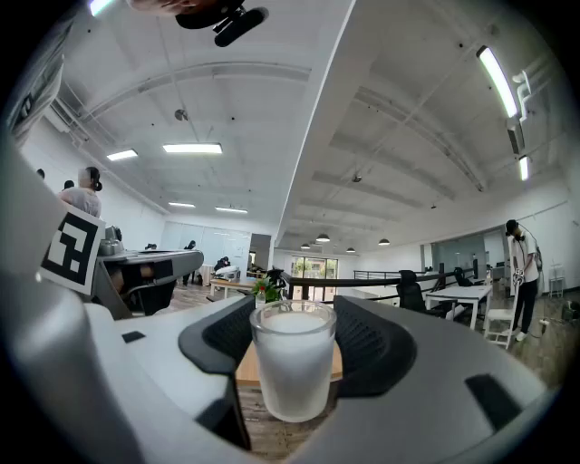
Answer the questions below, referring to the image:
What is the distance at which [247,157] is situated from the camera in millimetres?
3375

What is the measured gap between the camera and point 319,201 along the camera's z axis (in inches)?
215.83

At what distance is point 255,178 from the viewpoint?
169.64 inches

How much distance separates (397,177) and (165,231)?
32.400 feet

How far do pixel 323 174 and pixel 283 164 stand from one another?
1.236 m

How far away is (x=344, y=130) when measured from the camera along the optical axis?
230.5cm

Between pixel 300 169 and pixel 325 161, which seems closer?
pixel 300 169

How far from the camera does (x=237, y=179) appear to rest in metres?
4.433

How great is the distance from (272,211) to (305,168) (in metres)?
5.180

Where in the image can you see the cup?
[292,366]

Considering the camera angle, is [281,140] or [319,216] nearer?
[281,140]

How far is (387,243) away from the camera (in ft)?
18.266

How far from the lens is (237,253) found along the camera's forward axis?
5.839 meters

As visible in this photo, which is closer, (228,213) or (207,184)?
(207,184)

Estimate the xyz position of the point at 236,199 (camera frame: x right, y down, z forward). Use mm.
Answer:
(-2577, -1424, 5860)

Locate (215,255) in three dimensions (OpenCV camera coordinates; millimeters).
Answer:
(-3505, 1081, 5648)

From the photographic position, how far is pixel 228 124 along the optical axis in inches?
92.40

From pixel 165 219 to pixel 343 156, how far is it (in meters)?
8.276
